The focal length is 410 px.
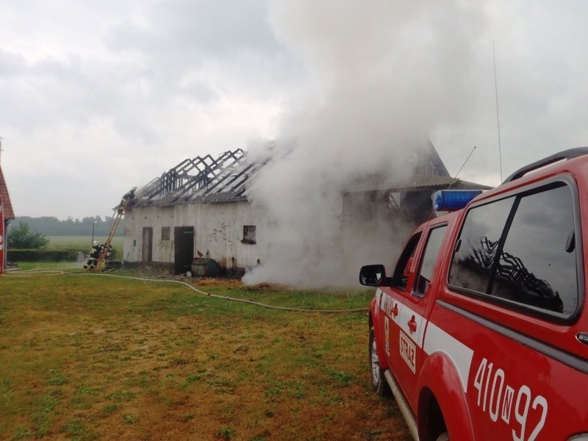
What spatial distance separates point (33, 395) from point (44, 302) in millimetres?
7452

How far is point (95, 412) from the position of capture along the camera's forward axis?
4.12 m

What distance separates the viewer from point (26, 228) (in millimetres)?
30766

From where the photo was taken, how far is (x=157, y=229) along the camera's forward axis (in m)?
21.5

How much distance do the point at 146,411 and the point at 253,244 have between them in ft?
39.9

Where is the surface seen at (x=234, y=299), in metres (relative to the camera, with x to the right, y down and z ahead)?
(-1.68, 2.22, 11.41)

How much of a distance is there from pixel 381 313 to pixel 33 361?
5.04 m

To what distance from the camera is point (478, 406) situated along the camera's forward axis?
4.90 feet

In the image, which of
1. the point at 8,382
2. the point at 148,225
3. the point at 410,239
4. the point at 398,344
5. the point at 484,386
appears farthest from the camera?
the point at 148,225

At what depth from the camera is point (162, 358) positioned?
5980 millimetres

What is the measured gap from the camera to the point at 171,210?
68.0 ft

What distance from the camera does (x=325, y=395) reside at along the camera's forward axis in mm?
4500

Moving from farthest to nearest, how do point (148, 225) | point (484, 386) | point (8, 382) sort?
point (148, 225)
point (8, 382)
point (484, 386)

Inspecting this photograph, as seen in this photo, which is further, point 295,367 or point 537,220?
point 295,367

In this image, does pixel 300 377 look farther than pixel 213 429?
Yes

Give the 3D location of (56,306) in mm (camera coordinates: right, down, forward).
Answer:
(-6128, 2214, 10508)

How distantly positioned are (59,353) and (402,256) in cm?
549

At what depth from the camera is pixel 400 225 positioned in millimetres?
14836

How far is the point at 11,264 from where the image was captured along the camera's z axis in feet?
82.8

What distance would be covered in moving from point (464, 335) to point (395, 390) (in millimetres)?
1571

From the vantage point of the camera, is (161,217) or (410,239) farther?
(161,217)

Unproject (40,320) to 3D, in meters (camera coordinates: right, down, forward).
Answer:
(-5.40, 2.14, 8.66)

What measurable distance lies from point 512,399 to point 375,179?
13607mm
